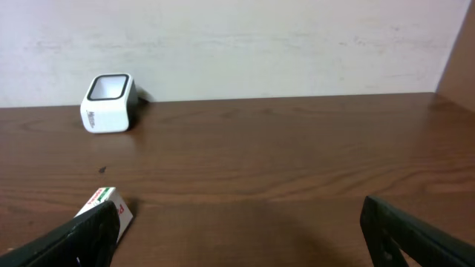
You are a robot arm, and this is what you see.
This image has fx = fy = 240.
> With the small white box-shaped scanner as the destination, does the box located at x=106, y=193 travel closer to the camera or farther from the camera?
1: farther
2: closer
1
> To get the small white box-shaped scanner onto the box located at x=106, y=193, is the required image direction down or up?
1: down
2: up
1
> In which horizontal direction must the box located at x=106, y=193 be translated to be centred in the frame?
1: right
2: left
1
